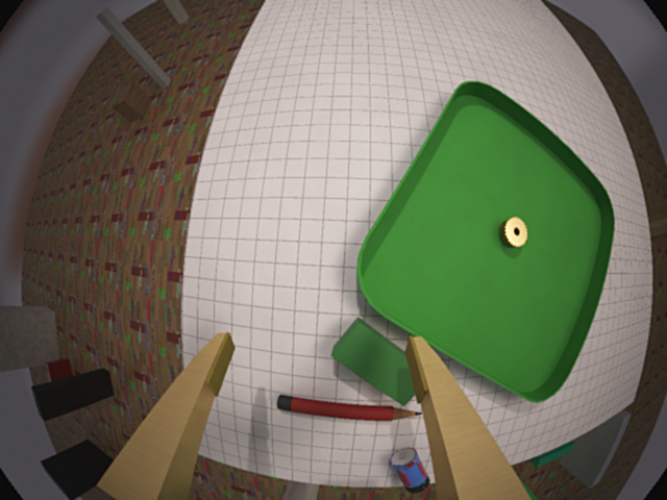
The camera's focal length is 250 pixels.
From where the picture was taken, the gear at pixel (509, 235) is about 0.18 m away.
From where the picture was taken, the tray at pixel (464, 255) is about 0.20 m away.
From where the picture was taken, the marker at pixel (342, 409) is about 0.18 m away.
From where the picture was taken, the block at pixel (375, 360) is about 0.16 m away.
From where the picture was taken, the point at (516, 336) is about 0.18 m away.
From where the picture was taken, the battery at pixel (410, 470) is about 0.15 m away.
